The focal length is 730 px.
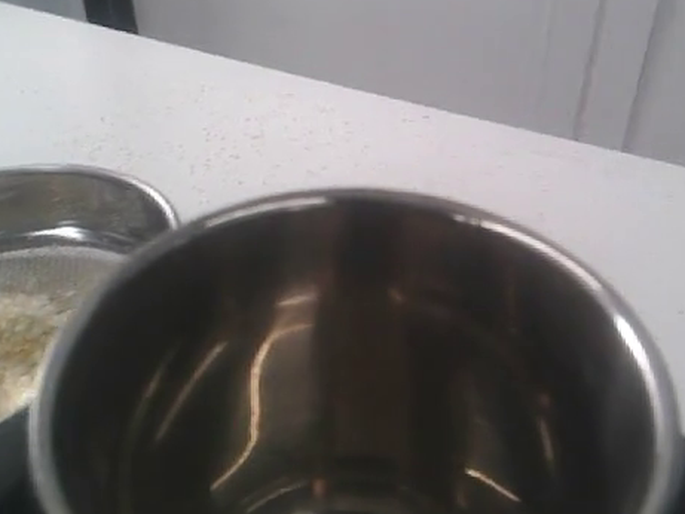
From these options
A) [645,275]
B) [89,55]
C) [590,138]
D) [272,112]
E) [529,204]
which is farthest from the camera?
[590,138]

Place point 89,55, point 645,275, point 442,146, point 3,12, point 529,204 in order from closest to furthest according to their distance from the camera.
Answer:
point 645,275 → point 529,204 → point 442,146 → point 89,55 → point 3,12

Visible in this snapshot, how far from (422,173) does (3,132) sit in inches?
12.69

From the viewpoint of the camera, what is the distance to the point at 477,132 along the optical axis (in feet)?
1.80

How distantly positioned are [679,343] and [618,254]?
7.4cm

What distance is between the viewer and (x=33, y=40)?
0.72 metres

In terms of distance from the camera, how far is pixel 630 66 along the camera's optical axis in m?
0.91

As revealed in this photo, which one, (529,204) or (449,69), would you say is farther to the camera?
(449,69)

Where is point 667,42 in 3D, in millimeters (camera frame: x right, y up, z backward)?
(389, 257, -871)

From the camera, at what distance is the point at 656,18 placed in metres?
0.87

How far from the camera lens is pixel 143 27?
1250mm

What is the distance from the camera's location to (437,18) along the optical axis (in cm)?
100.9

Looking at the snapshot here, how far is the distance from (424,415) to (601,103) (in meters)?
0.93

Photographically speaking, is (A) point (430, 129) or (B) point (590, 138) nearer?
(A) point (430, 129)

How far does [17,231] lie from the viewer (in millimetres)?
422

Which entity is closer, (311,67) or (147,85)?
(147,85)

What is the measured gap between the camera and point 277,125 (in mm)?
566

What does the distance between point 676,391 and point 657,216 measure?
0.490 ft

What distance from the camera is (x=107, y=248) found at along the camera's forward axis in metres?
0.42

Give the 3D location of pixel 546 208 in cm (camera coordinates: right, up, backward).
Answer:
(12.9, 3.1, -46.1)

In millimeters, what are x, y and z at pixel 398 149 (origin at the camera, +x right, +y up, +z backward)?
(41, 78, -529)

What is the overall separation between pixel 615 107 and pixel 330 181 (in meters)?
0.60

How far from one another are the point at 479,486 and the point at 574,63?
0.92m
